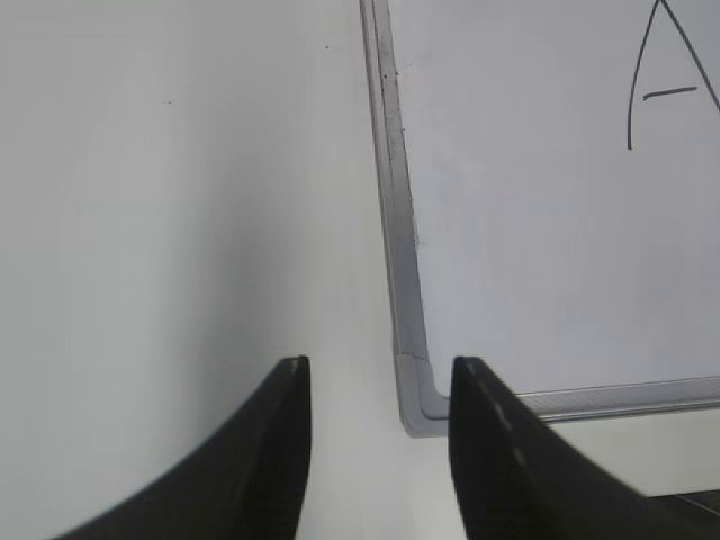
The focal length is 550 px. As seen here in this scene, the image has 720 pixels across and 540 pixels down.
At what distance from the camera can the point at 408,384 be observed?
32.8 centimetres

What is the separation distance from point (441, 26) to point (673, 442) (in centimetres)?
30.5

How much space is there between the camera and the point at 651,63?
0.383 metres

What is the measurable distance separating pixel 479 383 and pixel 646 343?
27.7cm

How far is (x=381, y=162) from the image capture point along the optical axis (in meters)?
0.367

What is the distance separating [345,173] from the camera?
0.366 m

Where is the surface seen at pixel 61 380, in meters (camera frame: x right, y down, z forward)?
(-0.178, 0.077, 0.333)

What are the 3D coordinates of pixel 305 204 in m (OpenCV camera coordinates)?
(-0.036, -0.031, 0.361)

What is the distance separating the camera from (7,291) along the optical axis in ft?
1.138

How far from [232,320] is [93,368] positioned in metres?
0.086

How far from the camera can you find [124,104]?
38.2 centimetres

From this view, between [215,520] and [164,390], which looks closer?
[215,520]

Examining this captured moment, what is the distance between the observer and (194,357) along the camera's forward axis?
33.6 cm

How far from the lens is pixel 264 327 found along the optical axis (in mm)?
340

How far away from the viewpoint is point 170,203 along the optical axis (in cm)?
36.2

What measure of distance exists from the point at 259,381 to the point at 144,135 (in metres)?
0.183

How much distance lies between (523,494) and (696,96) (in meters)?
0.394

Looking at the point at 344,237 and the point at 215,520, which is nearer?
the point at 215,520

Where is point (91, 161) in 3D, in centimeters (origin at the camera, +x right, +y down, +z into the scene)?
(-17.8, -6.0, 37.0)

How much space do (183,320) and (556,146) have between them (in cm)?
26.4

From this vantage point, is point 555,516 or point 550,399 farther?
point 550,399
